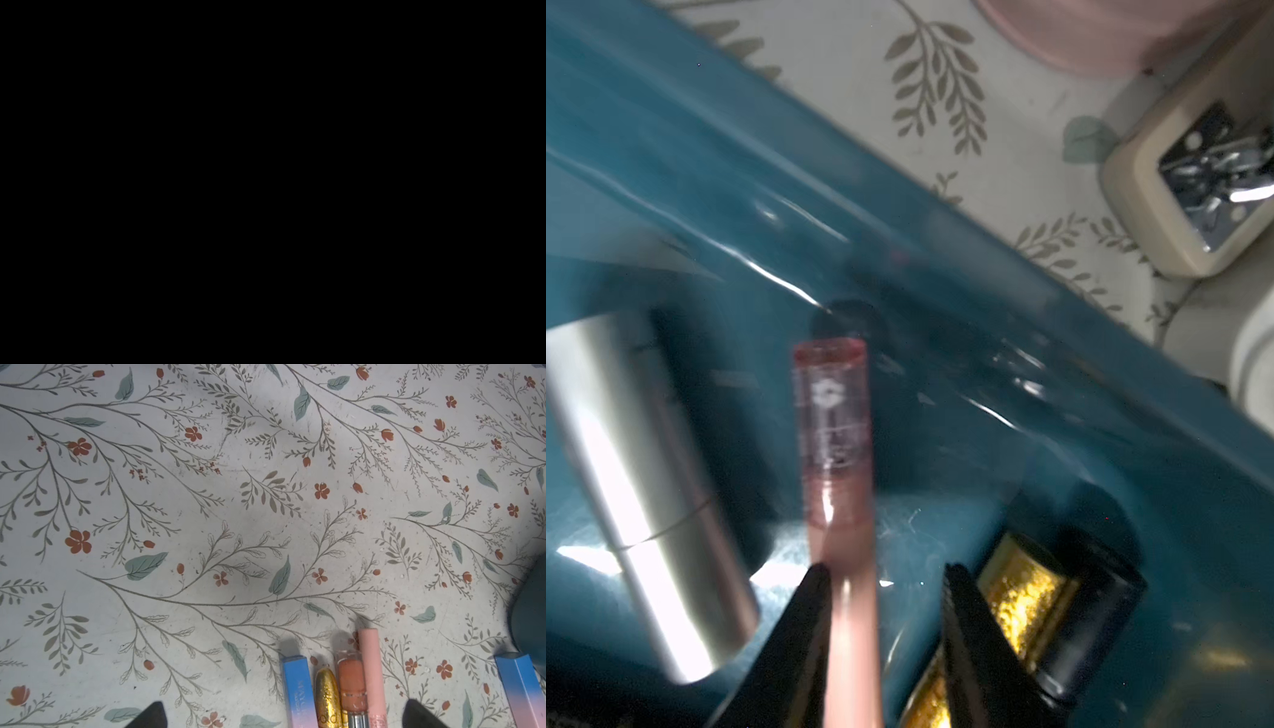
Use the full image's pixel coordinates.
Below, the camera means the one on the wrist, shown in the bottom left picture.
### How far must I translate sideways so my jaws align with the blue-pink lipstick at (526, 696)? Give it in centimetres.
right 22.2

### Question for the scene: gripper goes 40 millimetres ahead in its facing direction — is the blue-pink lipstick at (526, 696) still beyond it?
Yes

